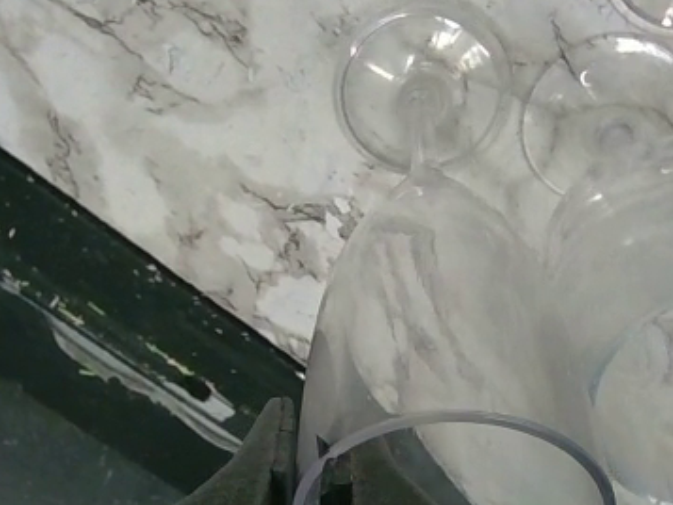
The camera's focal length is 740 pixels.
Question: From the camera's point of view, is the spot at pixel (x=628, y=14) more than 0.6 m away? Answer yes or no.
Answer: No

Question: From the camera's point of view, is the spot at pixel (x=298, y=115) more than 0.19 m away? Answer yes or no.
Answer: Yes

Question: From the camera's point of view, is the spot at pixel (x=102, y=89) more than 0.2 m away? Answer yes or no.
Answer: Yes

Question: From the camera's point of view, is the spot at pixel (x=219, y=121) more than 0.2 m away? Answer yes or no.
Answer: Yes

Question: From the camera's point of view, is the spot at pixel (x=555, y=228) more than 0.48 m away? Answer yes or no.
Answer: No

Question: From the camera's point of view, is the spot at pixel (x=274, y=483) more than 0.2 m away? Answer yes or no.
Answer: No

